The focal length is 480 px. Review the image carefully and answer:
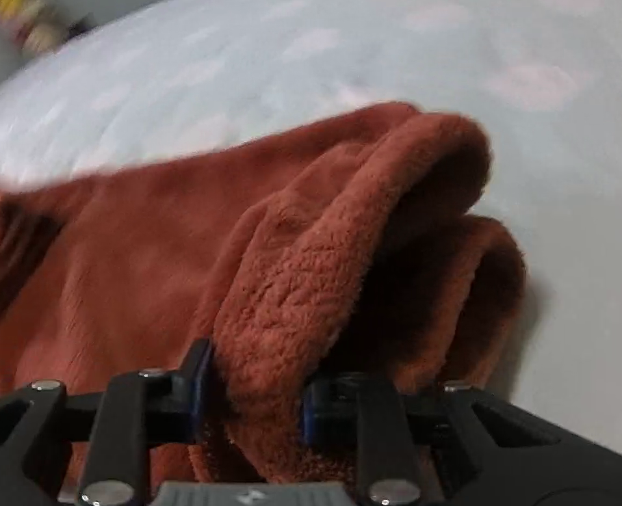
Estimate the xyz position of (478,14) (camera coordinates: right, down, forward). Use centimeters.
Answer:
(18.0, -24.4, 44.3)

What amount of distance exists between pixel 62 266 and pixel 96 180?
85mm

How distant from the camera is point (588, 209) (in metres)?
0.238

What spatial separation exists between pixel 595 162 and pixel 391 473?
10.51 inches

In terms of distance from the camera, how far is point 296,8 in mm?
630

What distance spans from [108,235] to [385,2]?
0.442 meters

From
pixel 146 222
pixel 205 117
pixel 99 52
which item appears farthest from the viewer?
pixel 99 52

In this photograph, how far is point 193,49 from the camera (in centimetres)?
64.9

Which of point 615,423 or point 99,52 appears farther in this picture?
point 99,52

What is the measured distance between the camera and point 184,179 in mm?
318

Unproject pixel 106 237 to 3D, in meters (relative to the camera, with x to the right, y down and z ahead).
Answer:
(-0.140, -0.011, 0.314)

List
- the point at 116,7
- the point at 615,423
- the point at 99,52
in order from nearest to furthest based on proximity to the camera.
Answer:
the point at 615,423 → the point at 99,52 → the point at 116,7

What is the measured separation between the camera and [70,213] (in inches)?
14.00

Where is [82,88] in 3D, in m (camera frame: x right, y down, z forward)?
(-0.386, -0.283, 0.734)

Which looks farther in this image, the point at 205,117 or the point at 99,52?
the point at 99,52

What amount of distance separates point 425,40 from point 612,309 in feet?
1.092

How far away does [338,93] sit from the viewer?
41.3 centimetres

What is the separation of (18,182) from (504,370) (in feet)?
1.951

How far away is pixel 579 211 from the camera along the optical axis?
0.786ft

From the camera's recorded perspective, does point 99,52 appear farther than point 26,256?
Yes

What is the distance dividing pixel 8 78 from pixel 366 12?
215.4cm

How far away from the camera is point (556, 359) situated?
0.628 ft

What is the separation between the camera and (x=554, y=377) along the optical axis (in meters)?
0.186
